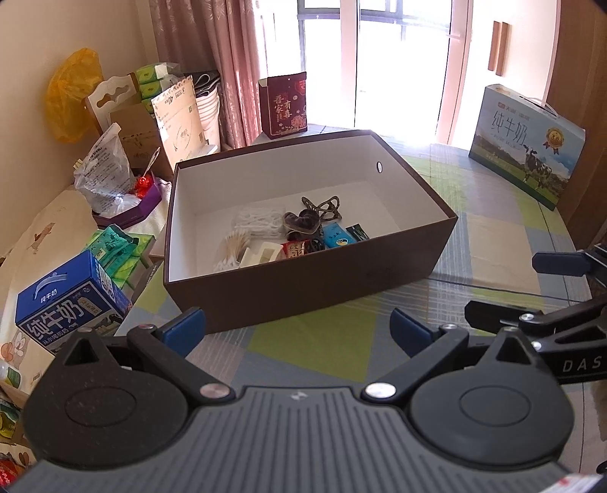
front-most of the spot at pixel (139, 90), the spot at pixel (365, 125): The spot at pixel (139, 90).
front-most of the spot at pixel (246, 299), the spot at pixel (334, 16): The spot at pixel (246, 299).
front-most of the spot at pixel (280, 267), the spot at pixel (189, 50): The spot at pixel (280, 267).
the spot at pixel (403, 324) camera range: 0.118 m.
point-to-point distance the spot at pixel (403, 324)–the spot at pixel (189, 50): 1.945 m.
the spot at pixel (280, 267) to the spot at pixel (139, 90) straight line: 1.462 m.
